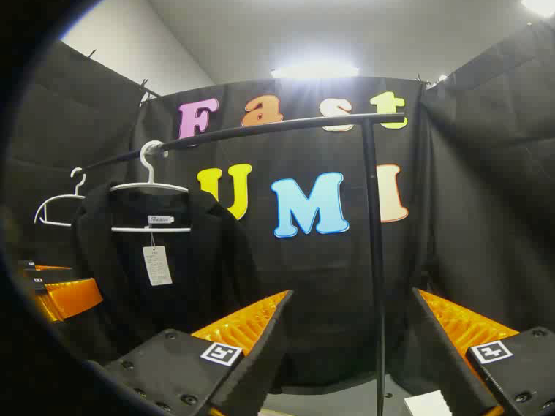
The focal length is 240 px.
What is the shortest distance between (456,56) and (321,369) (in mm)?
3802

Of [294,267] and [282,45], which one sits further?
[282,45]

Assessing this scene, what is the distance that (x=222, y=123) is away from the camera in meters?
1.20

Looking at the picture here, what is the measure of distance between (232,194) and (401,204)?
0.78 m

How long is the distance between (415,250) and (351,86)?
3.457ft

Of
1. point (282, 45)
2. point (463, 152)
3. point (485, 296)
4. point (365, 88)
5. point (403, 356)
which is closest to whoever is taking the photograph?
point (485, 296)

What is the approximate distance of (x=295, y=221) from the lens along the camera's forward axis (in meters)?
1.00

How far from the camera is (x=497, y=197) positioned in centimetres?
52.3

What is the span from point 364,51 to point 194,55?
7.899 feet

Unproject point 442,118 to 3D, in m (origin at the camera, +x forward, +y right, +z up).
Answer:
(0.802, 0.734, 0.479)

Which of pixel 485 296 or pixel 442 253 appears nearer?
pixel 485 296

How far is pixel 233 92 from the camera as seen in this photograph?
3.992 ft

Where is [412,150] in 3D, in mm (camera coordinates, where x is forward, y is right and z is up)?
(946, 634, 319)

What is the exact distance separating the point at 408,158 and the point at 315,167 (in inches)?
17.65

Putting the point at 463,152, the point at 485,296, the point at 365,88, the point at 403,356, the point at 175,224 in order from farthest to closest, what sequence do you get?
the point at 365,88 → the point at 403,356 → the point at 463,152 → the point at 485,296 → the point at 175,224

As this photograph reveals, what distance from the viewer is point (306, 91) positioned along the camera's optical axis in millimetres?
1149

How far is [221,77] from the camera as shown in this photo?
10.407ft

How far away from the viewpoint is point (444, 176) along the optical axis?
0.80 meters

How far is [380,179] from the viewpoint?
94.3 cm

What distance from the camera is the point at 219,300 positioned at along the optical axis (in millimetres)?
416

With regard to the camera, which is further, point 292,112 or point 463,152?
point 292,112

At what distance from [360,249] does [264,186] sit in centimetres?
53.3

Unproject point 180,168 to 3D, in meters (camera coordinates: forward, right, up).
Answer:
(1.200, -0.553, 0.227)
